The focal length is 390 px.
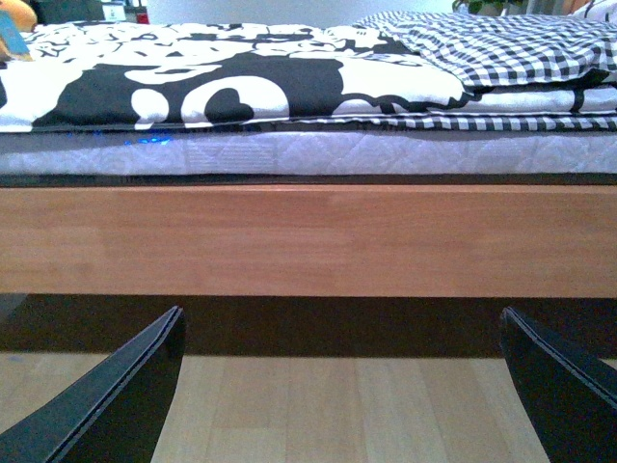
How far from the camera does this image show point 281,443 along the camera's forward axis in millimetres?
586

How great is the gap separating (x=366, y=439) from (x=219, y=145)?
19.25 inches

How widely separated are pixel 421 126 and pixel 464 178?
0.089 metres

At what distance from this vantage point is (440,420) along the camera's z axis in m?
0.617

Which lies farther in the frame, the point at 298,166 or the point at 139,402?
the point at 298,166

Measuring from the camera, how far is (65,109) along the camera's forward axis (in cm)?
42.5

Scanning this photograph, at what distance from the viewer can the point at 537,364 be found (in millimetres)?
82

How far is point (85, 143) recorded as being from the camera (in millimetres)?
444

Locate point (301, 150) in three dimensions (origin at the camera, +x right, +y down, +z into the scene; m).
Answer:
(-0.009, -0.098, 0.442)

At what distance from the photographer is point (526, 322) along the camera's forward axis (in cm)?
8.9

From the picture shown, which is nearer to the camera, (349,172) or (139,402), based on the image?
(139,402)

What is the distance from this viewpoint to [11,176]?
1.500 feet

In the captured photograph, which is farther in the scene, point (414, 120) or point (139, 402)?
point (414, 120)

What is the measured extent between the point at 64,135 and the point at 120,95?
82mm

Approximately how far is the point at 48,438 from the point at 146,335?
0.092ft

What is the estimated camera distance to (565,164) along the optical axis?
461 mm

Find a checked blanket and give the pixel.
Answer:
[501, 49]

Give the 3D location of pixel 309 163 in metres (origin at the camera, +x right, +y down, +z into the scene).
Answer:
(0.001, -0.085, 0.451)
